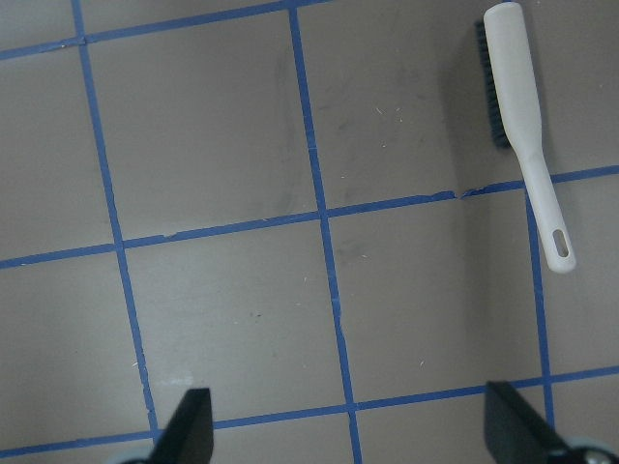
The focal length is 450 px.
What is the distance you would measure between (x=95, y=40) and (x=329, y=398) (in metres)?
0.499

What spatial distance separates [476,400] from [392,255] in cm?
20.6

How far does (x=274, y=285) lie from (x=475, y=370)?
0.262m

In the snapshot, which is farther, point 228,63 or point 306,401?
point 306,401

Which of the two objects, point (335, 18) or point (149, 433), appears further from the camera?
point (149, 433)

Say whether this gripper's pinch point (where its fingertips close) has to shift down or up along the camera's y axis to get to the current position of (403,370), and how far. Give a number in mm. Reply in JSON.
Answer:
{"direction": "down", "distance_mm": 108}

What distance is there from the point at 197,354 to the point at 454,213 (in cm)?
34.7

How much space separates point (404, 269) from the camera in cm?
52.7

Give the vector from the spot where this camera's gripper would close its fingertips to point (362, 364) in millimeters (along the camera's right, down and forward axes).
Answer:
(50, 101, 380)

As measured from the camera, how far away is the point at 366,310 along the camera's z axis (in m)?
0.533

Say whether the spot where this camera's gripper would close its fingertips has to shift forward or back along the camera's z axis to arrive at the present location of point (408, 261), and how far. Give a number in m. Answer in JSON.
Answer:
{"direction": "forward", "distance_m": 0.365}

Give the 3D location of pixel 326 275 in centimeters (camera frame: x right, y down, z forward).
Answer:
(1.8, 4.9, 53.0)

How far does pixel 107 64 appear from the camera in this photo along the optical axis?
20.03 inches

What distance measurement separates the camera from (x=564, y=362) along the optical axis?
1.754ft

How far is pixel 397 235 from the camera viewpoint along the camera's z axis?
523 mm

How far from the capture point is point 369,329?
536mm

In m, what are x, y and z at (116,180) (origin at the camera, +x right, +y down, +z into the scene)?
(-0.226, -0.062, 0.523)

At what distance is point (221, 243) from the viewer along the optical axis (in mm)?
528

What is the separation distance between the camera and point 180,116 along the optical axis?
1.684 feet

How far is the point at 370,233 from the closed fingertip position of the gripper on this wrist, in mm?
372

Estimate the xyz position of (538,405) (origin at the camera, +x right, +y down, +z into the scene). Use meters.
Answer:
(0.275, 0.209, 0.542)

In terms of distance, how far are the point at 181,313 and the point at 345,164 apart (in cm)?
26.3

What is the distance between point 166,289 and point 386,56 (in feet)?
1.213

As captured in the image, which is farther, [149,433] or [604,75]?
[149,433]

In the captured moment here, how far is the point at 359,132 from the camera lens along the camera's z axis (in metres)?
0.511
